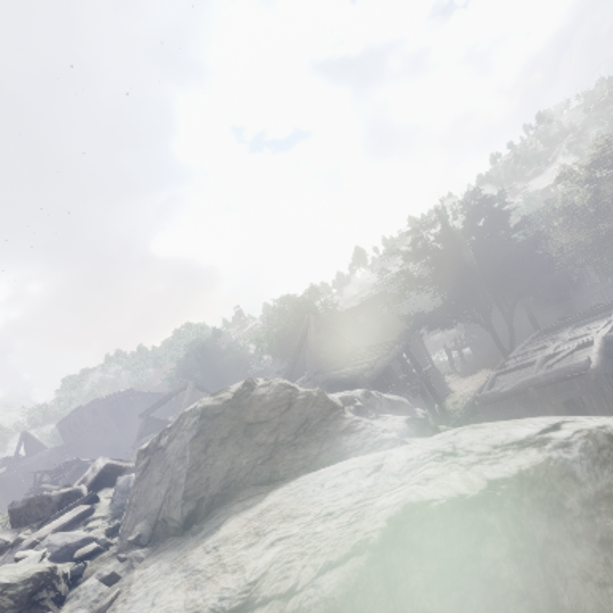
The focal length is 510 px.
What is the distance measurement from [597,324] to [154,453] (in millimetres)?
21232

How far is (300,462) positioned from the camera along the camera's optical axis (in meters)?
2.69

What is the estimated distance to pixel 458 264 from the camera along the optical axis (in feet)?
114

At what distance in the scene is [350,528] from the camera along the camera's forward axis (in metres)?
1.48

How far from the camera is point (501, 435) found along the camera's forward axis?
73.3 inches

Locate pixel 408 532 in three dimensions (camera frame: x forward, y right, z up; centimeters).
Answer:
(136, 30, -66)

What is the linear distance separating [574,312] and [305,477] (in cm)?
4265

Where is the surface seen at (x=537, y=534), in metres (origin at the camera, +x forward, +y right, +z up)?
(1.44, 0.73, -0.72)

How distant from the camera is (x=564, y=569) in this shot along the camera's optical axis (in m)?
1.42

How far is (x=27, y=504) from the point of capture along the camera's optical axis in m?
4.58

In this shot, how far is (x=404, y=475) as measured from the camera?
68.5 inches

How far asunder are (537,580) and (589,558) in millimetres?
266

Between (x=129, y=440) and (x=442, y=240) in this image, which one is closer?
(x=442, y=240)

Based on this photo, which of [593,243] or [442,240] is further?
[442,240]

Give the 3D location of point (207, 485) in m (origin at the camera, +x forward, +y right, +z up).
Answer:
(2.66, -0.52, -0.96)

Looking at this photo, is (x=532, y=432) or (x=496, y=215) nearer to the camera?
(x=532, y=432)

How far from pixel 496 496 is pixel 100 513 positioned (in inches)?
146

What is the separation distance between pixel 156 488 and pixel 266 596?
169 centimetres

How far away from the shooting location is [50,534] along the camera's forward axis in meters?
3.61

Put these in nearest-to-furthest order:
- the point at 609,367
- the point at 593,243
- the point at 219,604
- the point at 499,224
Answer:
1. the point at 219,604
2. the point at 609,367
3. the point at 593,243
4. the point at 499,224

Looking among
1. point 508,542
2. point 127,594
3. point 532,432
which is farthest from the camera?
point 127,594

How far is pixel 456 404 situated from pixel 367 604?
32.0m

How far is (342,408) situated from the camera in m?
3.02
